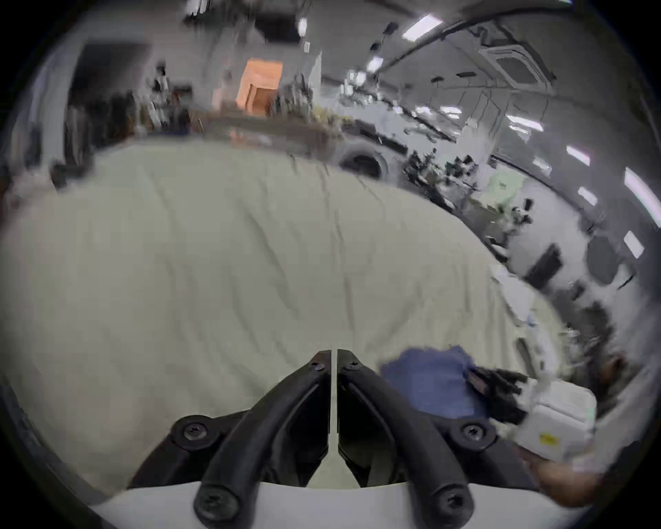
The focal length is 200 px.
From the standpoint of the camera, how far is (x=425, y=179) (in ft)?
18.913

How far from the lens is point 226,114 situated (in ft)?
2.088

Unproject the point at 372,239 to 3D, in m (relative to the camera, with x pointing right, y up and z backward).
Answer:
(0.094, 0.059, -0.433)

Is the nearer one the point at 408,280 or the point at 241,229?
the point at 241,229

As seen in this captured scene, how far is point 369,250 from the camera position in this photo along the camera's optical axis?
0.393 meters

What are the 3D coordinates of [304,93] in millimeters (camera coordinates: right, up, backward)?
(-166, 1083, -922)

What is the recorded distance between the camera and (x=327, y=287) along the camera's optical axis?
28.1cm

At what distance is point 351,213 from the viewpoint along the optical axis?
495mm

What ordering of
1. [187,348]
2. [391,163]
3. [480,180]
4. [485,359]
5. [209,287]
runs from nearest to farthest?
[187,348] → [209,287] → [485,359] → [391,163] → [480,180]

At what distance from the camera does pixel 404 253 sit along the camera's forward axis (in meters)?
0.440

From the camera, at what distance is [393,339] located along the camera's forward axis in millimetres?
253

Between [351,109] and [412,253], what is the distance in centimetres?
789.4

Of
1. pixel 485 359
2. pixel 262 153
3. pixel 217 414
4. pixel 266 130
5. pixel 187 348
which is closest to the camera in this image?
pixel 217 414

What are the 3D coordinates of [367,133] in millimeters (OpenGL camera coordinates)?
(268, 975, -1222)

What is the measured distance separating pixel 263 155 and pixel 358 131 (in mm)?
890

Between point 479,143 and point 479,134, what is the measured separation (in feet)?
1.080

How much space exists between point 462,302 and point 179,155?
922mm

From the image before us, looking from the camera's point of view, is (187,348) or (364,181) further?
(364,181)

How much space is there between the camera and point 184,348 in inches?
5.85

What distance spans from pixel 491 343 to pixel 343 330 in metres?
0.369

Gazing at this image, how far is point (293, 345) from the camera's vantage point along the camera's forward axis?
0.661 feet

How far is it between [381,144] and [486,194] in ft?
15.428

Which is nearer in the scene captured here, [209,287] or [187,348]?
[187,348]
